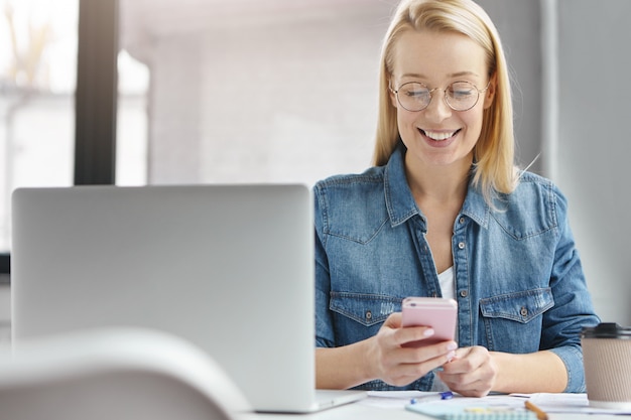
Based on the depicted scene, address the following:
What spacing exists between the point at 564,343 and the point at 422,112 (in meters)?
0.58

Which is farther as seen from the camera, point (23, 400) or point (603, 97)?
point (603, 97)

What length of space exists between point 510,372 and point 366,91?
191 cm

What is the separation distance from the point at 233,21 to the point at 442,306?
2377 mm

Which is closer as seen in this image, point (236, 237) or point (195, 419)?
point (195, 419)

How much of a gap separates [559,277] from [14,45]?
7.93 ft

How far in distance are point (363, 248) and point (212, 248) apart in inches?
30.1

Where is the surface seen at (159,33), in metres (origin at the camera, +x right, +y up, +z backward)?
(-0.66, 0.75, -3.25)

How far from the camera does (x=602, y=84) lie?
252 centimetres

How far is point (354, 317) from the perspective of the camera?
1702 mm

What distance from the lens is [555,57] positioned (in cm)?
257

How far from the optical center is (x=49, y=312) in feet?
3.48

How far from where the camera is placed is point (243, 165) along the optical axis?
3.19 m

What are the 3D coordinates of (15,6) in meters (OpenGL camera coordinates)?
(-1.23, 0.83, -3.15)

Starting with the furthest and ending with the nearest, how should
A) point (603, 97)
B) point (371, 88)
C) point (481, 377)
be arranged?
1. point (371, 88)
2. point (603, 97)
3. point (481, 377)

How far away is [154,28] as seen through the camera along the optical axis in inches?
128

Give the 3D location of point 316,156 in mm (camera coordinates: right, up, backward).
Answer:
(2, 219, -3146)

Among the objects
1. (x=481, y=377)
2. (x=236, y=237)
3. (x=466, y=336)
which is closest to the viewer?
(x=236, y=237)

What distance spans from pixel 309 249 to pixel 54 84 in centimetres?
244

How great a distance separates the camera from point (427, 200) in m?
1.79

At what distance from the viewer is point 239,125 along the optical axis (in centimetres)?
319

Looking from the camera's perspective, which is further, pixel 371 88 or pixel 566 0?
pixel 371 88

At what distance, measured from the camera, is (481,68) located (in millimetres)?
1718
